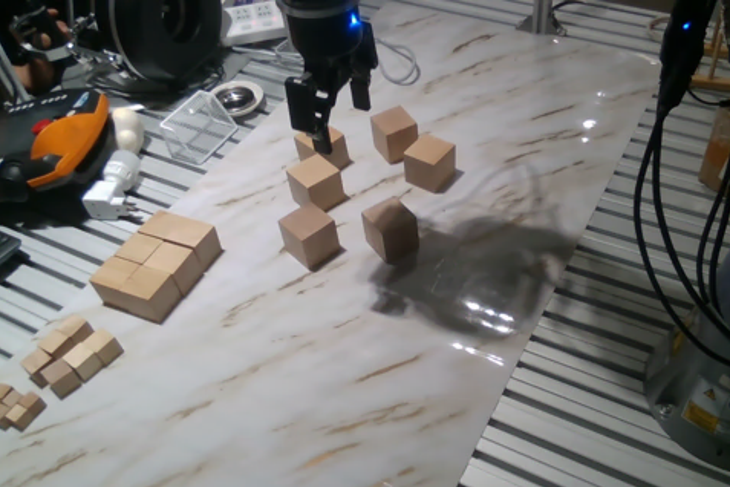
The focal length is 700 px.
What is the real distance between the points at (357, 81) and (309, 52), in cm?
11.6
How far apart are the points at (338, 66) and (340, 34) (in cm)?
4.9
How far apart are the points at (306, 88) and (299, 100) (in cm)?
2.3
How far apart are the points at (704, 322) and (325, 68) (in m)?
0.472
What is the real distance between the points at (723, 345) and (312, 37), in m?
0.512
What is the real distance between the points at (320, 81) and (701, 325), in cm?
47.0
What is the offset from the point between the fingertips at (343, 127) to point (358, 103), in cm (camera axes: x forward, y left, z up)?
2.1, -1.6, 3.4
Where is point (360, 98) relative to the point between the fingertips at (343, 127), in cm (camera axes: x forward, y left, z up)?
1.4, -1.9, 3.8
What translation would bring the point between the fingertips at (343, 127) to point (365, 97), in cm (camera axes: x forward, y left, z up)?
0.9, -2.5, 3.9
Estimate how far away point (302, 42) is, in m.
0.726
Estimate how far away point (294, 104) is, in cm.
74.6
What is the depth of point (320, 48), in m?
0.724
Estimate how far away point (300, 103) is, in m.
0.741
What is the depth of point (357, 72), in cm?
80.4
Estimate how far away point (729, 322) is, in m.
0.681
